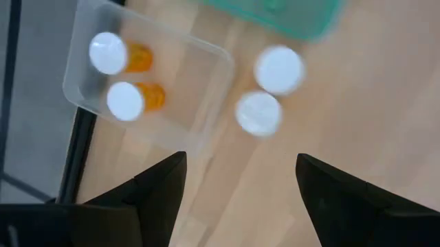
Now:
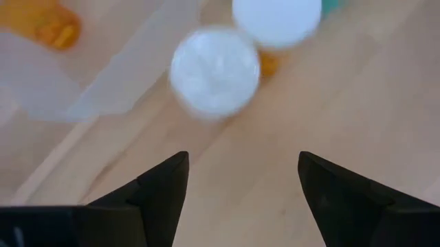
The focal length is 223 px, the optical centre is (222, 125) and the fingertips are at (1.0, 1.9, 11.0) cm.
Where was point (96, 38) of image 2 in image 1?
[176, 95]
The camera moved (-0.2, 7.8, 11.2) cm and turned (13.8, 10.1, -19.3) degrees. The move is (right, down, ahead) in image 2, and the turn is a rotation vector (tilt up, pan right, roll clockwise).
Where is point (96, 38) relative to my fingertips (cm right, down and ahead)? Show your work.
Match in image 1: (176, 95)
Lens distortion: small
With the camera's turn undone = (176, 95) rotated by (-13.8, -10.1, 19.3) degrees = (139, 127)
Disparity in y = 127 − 38 = 89 px
Pixels from centre = 127 − 125 = 2 px
Depth = (focal length × move down − pixels from centre × move ahead) / disparity = (223 × 7.8 − 2 × 11.2) / 89 = (1739.4 − 22.4) / 89 = 1717 / 89 = 19.3 cm
Right of the camera ≈ -11.0 cm
Down from the camera ≈ -7.7 cm
From the fingertips = (right, down, depth) − fingertips = (-11.0, -7.7, 19.3) − (1.0, 1.9, 11.0) = (-12.0, -9.6, 8.3) cm
Would closing now pinch that exact spot? no
